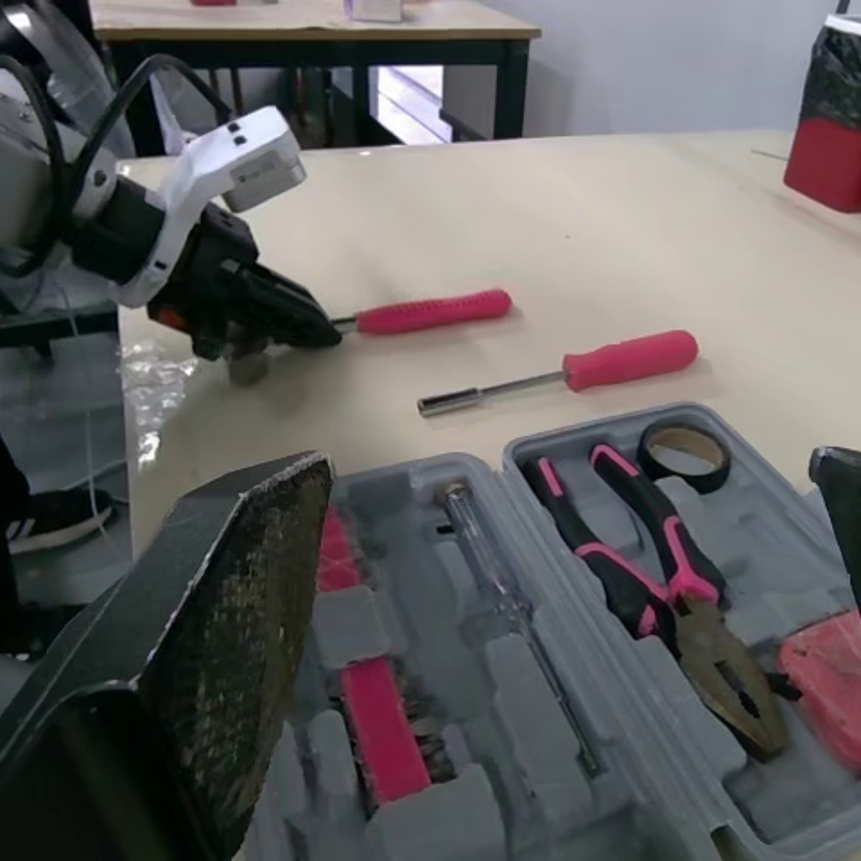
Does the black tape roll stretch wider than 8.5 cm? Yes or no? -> no
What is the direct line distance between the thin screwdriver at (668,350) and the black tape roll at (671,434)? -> The distance of the thin screwdriver at (668,350) from the black tape roll at (671,434) is about 7.5 cm.
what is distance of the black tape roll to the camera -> In this image, the depth of the black tape roll is roughly 34.0 cm.
